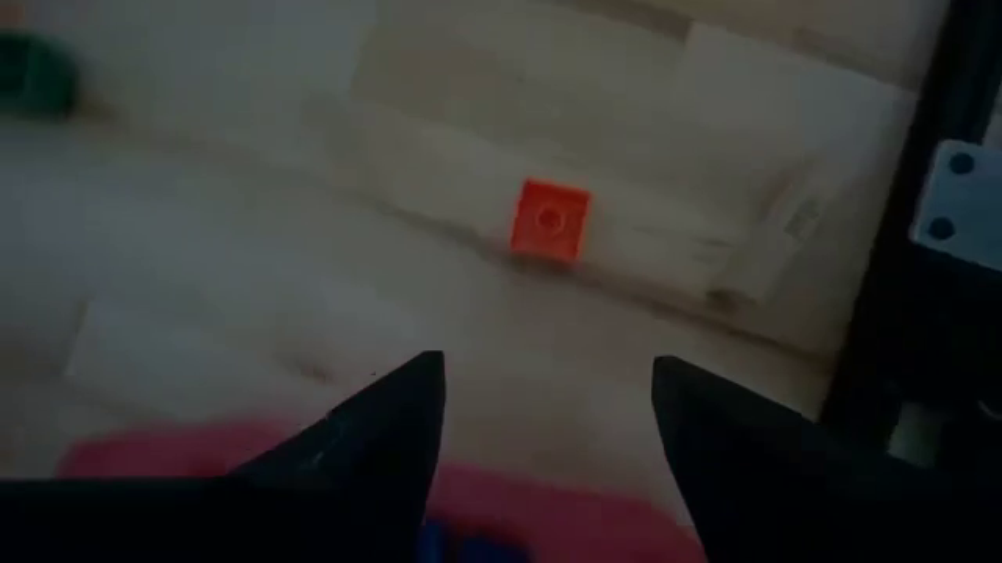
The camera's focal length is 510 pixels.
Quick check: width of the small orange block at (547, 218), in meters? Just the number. 0.032
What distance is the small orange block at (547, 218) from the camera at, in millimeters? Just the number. 228
